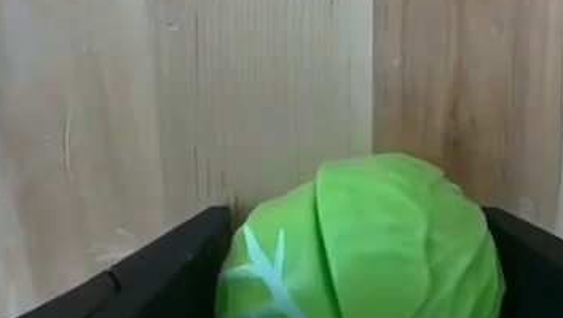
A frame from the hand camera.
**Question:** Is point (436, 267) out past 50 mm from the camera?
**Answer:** yes

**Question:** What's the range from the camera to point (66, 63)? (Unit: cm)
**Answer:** approx. 9.8 cm

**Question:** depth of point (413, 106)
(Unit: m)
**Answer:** approx. 0.104 m

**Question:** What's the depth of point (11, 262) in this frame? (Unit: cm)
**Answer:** approx. 10.8 cm

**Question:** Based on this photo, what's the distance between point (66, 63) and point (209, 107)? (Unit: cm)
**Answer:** approx. 2.8 cm

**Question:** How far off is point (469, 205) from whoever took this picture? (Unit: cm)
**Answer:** approx. 8.9 cm

